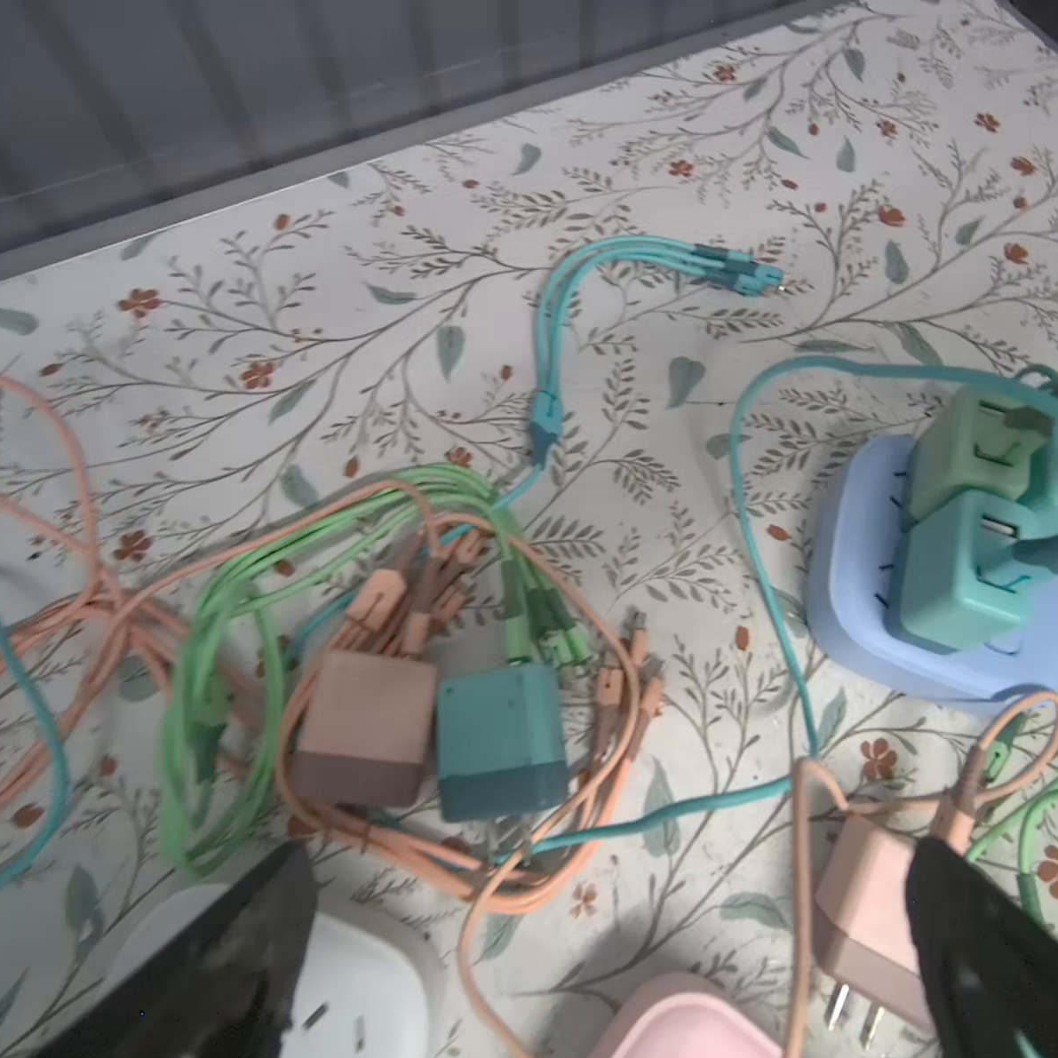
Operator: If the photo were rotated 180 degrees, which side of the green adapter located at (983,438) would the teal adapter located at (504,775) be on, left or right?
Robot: Right.
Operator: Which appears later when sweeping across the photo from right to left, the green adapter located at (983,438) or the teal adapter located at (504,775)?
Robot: The teal adapter.
